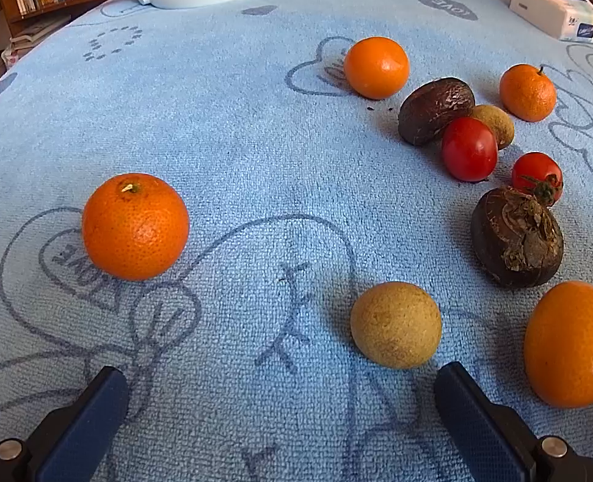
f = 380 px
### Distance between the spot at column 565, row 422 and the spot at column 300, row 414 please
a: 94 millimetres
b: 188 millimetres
a: 94 millimetres

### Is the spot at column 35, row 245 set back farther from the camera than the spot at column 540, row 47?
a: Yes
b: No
b: No

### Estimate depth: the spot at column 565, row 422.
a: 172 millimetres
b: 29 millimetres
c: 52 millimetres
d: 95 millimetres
d: 95 millimetres

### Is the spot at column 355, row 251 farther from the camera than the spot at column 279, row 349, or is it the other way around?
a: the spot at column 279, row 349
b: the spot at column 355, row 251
b: the spot at column 355, row 251

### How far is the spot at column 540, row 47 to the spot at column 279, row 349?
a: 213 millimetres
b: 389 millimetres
b: 389 millimetres

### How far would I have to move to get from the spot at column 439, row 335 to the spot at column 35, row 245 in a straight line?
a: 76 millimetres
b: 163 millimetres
b: 163 millimetres

